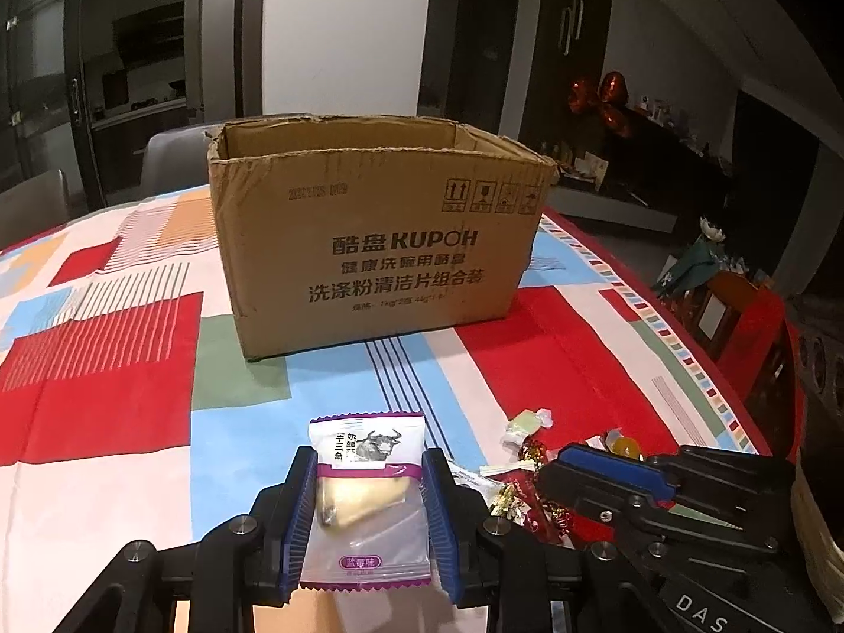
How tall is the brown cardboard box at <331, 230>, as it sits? 0.15m.
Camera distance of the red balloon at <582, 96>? 1.65m.
